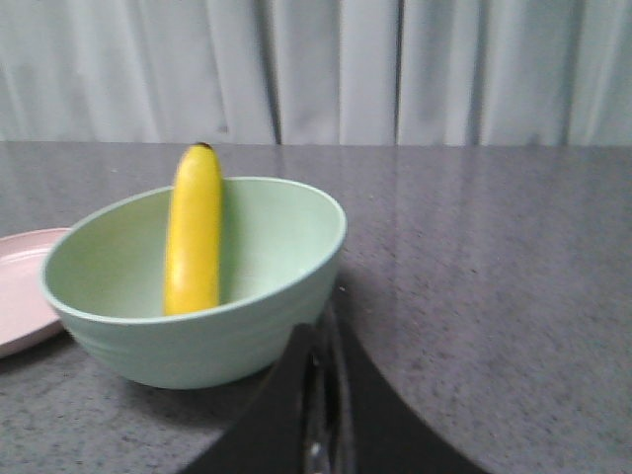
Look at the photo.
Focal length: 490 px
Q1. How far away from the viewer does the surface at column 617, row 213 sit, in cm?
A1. 50.7 cm.

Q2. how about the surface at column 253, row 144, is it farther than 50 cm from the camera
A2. Yes.

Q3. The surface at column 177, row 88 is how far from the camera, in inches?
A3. 32.1 in.

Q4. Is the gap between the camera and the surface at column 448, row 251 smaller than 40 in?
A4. Yes.

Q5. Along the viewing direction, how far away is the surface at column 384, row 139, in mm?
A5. 772 mm.

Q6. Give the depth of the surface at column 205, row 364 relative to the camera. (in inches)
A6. 10.7 in.

